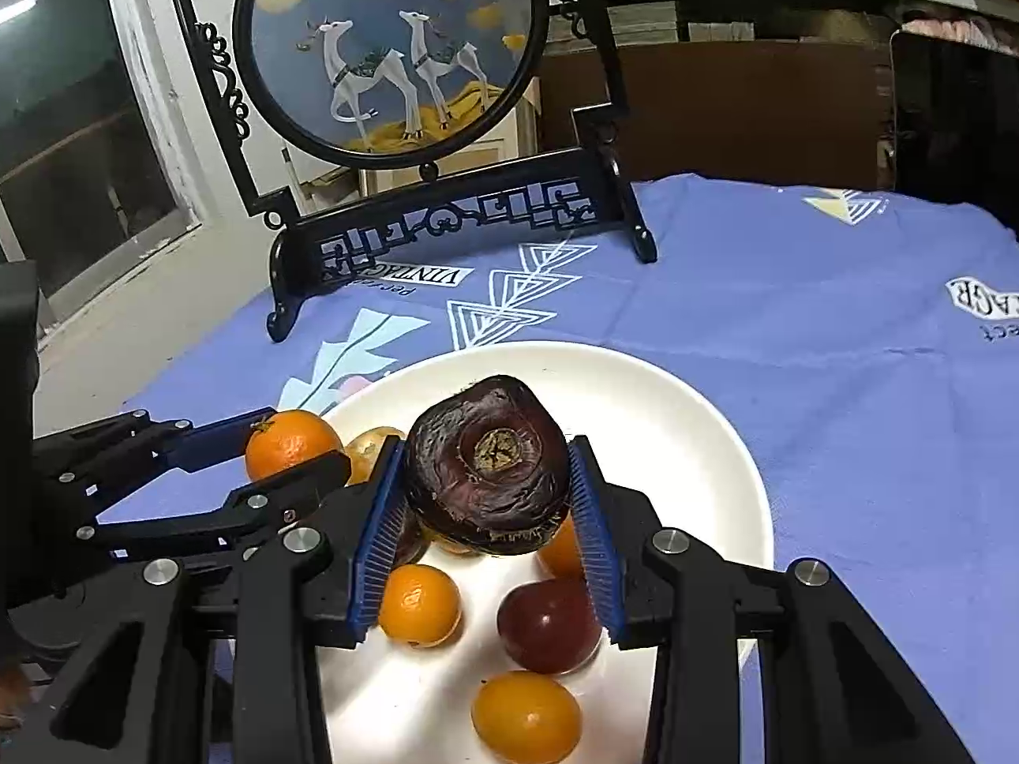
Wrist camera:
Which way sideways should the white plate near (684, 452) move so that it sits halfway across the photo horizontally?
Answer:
Left
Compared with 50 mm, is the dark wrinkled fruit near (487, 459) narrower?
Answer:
Yes
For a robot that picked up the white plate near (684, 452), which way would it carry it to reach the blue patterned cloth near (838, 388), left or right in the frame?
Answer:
Right
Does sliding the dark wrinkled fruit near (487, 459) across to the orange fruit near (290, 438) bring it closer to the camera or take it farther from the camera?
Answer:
Farther
